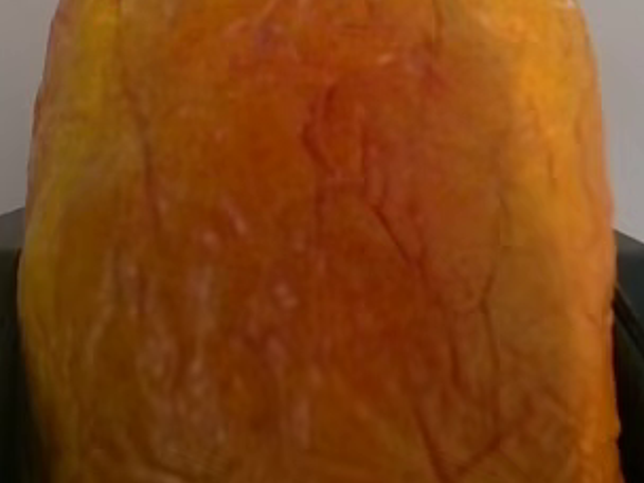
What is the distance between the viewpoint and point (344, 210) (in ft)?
0.189

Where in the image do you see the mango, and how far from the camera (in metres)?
(325, 231), 0.057 metres

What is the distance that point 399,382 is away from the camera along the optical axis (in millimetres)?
58

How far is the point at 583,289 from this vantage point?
6.2cm

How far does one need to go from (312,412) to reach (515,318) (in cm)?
1.5

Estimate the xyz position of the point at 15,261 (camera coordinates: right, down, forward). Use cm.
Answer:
(-2.5, 0.2, 6.6)

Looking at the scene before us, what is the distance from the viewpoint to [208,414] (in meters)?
0.056

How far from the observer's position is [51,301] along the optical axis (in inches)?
2.30

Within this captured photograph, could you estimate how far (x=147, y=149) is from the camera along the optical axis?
0.187 ft

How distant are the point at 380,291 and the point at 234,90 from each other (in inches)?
0.67

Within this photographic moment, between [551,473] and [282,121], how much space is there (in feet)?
0.097

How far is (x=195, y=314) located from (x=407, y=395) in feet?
0.049

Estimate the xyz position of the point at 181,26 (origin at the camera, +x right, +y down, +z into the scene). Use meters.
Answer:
(-0.010, -0.015, 0.058)

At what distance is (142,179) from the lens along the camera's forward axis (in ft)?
0.186

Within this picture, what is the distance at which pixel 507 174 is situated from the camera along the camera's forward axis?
0.059 m
